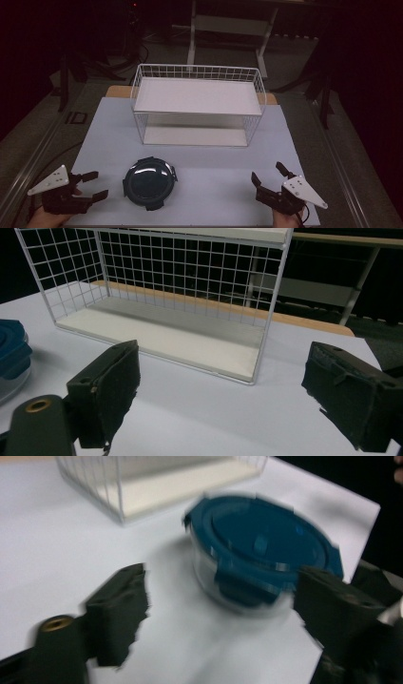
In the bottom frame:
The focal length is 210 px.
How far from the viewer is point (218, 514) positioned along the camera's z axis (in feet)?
0.692

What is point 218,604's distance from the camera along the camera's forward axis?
21.1 cm

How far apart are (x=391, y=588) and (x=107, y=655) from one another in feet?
1.541

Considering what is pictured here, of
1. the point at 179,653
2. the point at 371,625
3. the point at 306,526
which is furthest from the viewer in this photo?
the point at 306,526

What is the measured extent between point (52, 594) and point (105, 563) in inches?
2.15

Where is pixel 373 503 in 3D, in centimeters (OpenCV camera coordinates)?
(45.2, -17.5, 54.0)

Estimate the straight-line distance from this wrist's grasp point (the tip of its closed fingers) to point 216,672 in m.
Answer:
0.090

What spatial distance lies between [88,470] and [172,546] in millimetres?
196

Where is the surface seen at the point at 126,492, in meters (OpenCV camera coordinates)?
(-0.110, -0.113, 0.299)

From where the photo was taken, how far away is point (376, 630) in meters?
0.063

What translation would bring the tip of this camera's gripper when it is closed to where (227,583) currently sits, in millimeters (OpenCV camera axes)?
(12, 4, 55)

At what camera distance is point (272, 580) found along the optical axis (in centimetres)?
16.2

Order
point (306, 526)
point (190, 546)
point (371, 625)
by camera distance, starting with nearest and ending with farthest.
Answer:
point (371, 625) < point (306, 526) < point (190, 546)

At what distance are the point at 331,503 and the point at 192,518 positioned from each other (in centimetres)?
43.3

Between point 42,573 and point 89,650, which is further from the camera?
point 42,573

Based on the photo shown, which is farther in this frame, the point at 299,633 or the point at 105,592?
the point at 299,633

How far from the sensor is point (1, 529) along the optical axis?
21.9cm

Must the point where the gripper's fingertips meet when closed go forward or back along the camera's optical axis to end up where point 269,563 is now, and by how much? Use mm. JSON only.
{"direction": "forward", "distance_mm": 57}

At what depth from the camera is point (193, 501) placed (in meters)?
0.349

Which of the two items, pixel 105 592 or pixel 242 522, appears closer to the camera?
pixel 105 592

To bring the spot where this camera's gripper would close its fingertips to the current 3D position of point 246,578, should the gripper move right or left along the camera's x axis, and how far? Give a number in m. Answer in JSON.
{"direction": "right", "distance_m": 0.025}

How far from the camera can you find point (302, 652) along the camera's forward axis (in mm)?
192

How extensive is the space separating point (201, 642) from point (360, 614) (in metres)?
0.135

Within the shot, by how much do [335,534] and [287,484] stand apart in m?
0.201

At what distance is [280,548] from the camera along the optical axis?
18.9 cm

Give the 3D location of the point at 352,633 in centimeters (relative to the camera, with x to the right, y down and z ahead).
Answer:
(4.8, 2.0, 6.4)

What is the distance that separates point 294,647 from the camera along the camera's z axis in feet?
0.636
